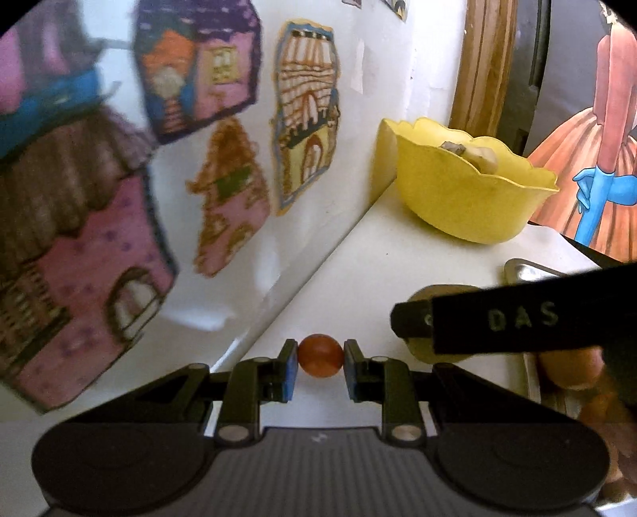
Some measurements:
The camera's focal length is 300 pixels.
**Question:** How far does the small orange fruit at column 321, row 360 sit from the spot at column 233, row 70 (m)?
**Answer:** 0.137 m

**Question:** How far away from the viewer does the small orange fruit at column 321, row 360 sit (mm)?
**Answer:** 147 mm

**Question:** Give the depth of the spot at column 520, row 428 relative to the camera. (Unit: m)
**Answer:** 0.052 m

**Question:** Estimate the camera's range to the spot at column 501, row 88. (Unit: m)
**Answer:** 0.303 m

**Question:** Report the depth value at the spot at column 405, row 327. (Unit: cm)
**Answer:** 14.9 cm

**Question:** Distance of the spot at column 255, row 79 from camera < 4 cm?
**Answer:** No

